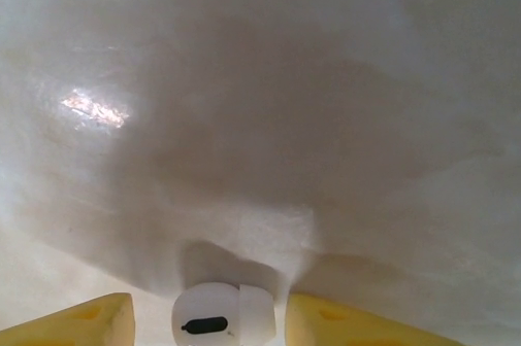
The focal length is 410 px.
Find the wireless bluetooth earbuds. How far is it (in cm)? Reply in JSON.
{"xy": [223, 320], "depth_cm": 8.1}
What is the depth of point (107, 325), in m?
0.074
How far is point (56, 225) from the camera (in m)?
0.094
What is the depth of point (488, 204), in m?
0.069
